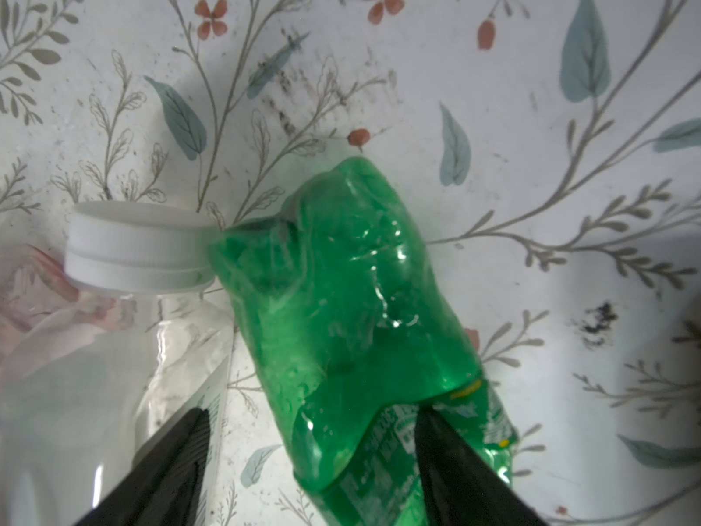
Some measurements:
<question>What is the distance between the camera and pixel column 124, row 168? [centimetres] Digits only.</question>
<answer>11.3</answer>
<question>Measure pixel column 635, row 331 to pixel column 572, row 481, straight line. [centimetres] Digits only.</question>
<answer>6.1</answer>
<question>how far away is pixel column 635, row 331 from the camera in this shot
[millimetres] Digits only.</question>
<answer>118</answer>
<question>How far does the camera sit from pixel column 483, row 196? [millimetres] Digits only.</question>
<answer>111</answer>
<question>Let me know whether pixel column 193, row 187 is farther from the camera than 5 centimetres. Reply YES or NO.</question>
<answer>YES</answer>
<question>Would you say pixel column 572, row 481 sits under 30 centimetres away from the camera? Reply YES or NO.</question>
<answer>YES</answer>
